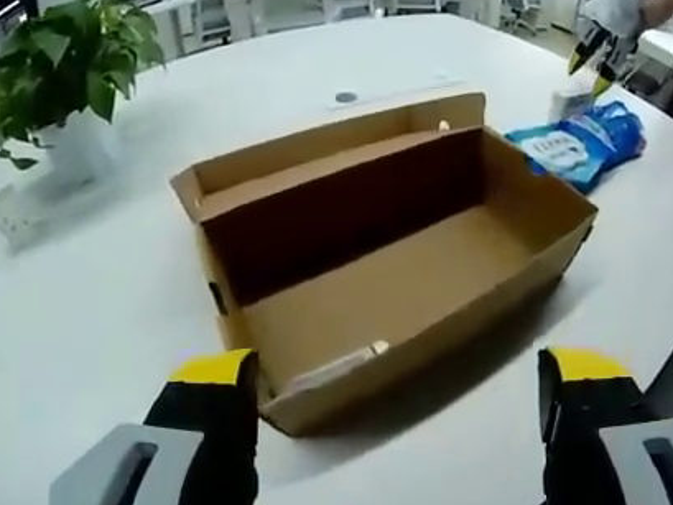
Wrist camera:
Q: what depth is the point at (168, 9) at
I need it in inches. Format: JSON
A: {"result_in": 85.0}
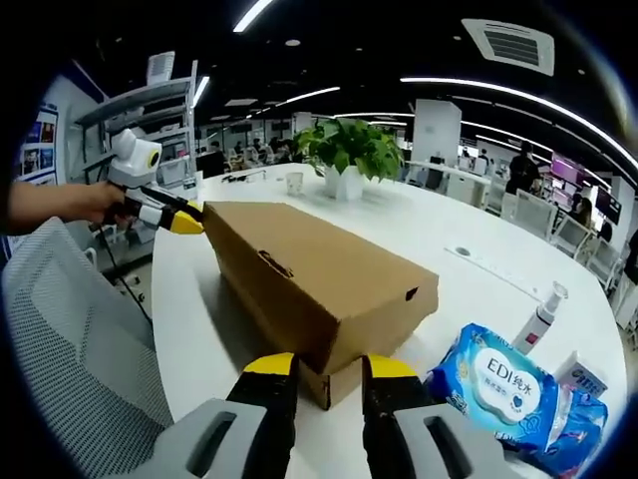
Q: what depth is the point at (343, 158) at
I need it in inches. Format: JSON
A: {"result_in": 22.0}
